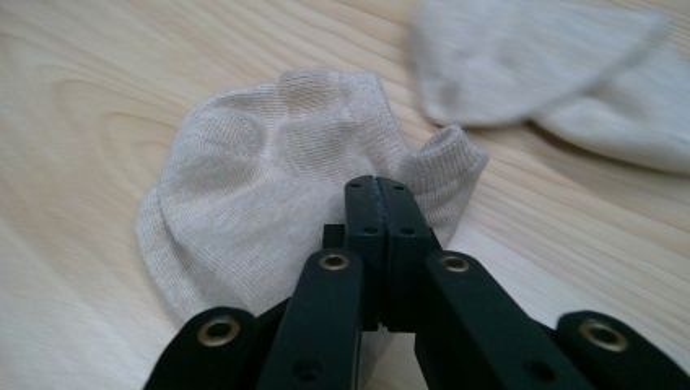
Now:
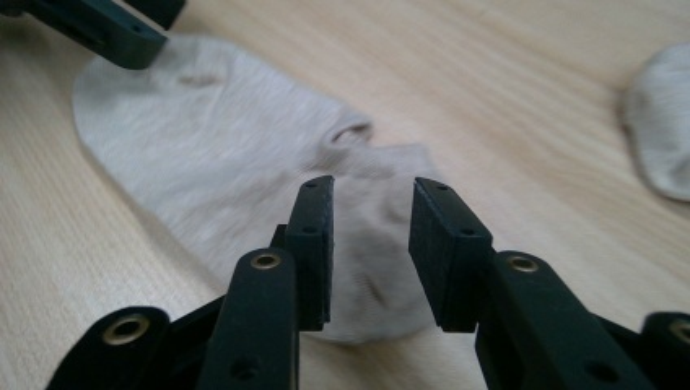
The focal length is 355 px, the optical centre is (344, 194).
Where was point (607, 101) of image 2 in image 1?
[399, 40]
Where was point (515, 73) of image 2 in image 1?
[311, 23]
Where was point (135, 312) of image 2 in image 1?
on the gripper
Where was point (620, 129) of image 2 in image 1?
[405, 65]
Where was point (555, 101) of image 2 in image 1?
[347, 45]
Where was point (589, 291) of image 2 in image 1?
hidden
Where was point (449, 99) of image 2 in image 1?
[238, 57]
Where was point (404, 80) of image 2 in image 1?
[193, 42]
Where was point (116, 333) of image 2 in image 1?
on the gripper
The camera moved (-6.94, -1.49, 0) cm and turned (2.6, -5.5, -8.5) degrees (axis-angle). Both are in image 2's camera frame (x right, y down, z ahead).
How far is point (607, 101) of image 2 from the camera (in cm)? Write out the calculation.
Match in image 1: (399, 40)
Lens distortion: small
With the camera's turn undone = (399, 40) rotated by (-2.6, 5.5, 8.5) degrees = (454, 68)
Parallax in x = 454 - 607 = -153 px
Pixels from centre = 454 - 344 = 110 px
Depth = (focal length * move right - pixels from centre * move ahead) / parallax = (355 * (-6.94) - 110 * 0) / (-153) = (-2463.7 - 0) / (-153) = -2463.7 / (-153) = 16.1 cm
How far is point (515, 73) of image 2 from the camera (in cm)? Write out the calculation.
Match in image 1: (311, 23)
Lens distortion: small
With the camera's turn undone = (311, 23) rotated by (-2.6, 5.5, 8.5) degrees = (369, 42)
Parallax in x = 369 - 515 = -146 px
Pixels from centre = 369 - 344 = 25 px
Depth = (focal length * move right - pixels from centre * move ahead) / parallax = (355 * (-6.94) - 25 * 0) / (-146) = (-2463.7 - 0) / (-146) = -2463.7 / (-146) = 16.9 cm
